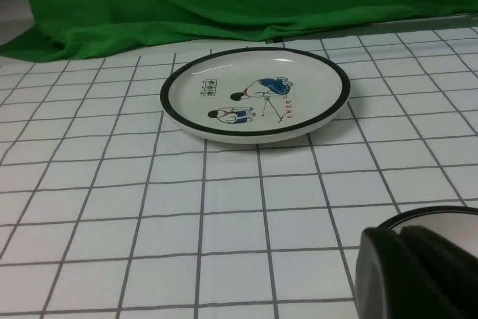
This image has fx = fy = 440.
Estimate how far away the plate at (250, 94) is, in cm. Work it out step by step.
Actual size ≈ 18.3 cm
Edges: (160, 98), (349, 92)
Size in pixels = sqrt((349 - 160)^2 + (98 - 92)^2) = 189 px
Depth = focal length * actual size / size in pixels = 440 * 18.3 / 189 = 42.6 cm
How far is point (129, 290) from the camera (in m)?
0.281
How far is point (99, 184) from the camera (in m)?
0.371
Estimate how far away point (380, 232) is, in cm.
10.9
